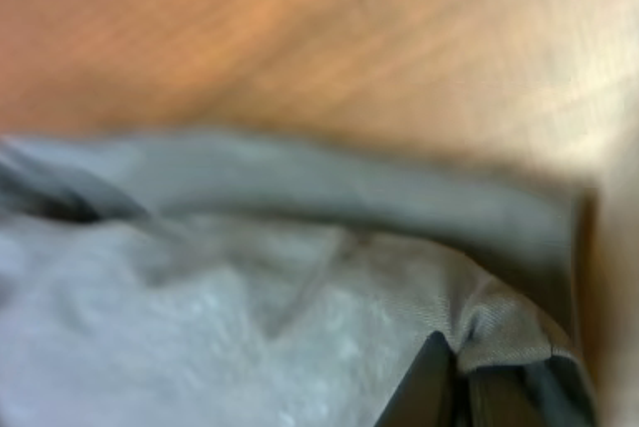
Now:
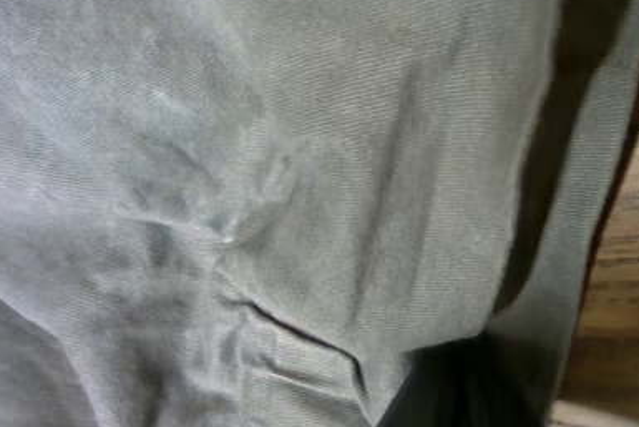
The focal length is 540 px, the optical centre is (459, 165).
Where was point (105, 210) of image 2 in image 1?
[128, 346]
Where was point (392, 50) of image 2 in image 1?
[324, 230]
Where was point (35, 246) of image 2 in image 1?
[63, 384]
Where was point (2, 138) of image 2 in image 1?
[51, 304]
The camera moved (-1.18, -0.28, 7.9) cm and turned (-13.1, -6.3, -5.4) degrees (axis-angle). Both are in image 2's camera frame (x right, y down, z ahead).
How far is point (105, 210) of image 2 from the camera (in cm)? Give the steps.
Match in image 1: (128, 346)
Lens distortion: small
With the camera's turn undone = (128, 346) rotated by (13.1, 6.3, 5.4) degrees = (208, 184)
Shift in x = 208 - 105 = 103 px
Pixels from centre = 208 - 459 = -251 px
Depth = (focal length * move right - pixels from centre * move ahead) / shift = (540 * (-1.18) - (-251) * 7.9) / 103 = (-637.2 - (-1982.9)) / 103 = 1345.7 / 103 = 13.1 cm
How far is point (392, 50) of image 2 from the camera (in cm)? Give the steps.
Match in image 1: (324, 230)
Lens distortion: small
With the camera's turn undone = (324, 230) rotated by (13.1, 6.3, 5.4) degrees = (386, 96)
Shift in y = 96 - 50 = 46 px
Pixels from centre = 96 - 165 = -69 px
Depth = (focal length * move down - pixels from centre * move ahead) / shift = (540 * (-0.28) - (-69) * 7.9) / 46 = (-151.2 - (-545.1)) / 46 = 393.9 / 46 = 8.6 cm
